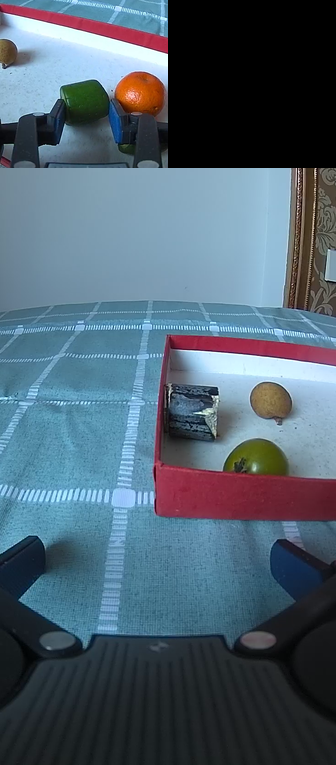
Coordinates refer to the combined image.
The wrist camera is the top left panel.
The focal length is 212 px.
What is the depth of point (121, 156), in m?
0.145
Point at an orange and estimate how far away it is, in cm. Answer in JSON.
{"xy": [140, 93], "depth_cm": 15.7}
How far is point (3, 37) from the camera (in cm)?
27.7
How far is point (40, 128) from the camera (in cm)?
9.2
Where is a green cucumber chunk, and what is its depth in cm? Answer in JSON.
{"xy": [85, 102], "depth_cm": 13.7}
